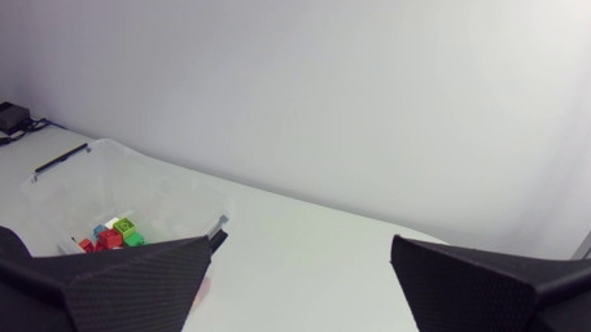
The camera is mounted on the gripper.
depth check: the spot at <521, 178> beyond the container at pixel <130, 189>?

Yes

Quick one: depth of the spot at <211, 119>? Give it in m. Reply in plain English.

In camera coordinates, the spot at <211, 119> has a depth of 0.656 meters.

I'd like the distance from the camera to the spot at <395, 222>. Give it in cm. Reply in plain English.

Along the camera's viewing axis, the spot at <395, 222> is 69.4 centimeters out.

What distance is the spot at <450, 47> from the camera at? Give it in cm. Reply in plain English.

The spot at <450, 47> has a depth from the camera of 48.7 centimeters.

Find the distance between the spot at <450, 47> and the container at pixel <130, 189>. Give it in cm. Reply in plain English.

The spot at <450, 47> and the container at pixel <130, 189> are 63.6 centimeters apart.

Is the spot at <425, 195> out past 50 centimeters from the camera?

Yes

